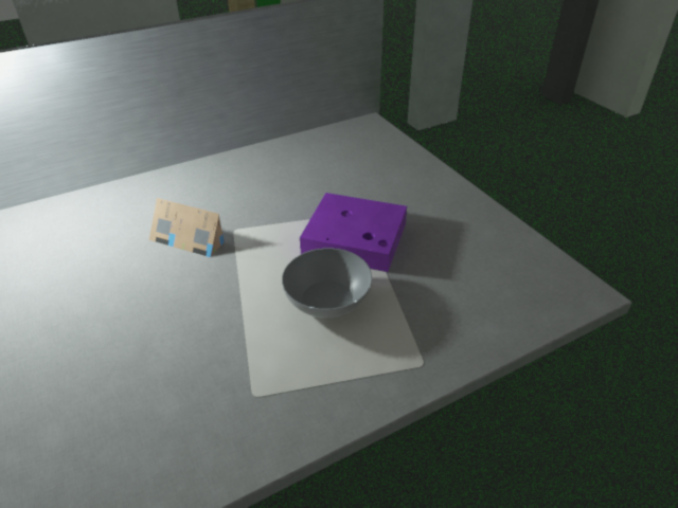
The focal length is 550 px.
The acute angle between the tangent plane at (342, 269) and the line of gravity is 38°.
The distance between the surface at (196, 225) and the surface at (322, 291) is 11 inches.
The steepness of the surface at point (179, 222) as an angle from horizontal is 54°.
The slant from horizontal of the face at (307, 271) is 52°.
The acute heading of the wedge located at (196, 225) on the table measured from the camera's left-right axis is 23°.
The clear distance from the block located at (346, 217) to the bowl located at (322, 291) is 1 inch.
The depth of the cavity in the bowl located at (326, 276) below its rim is 2 inches.
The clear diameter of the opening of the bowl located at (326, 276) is 6 inches.
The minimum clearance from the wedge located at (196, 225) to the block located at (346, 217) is 6 inches.
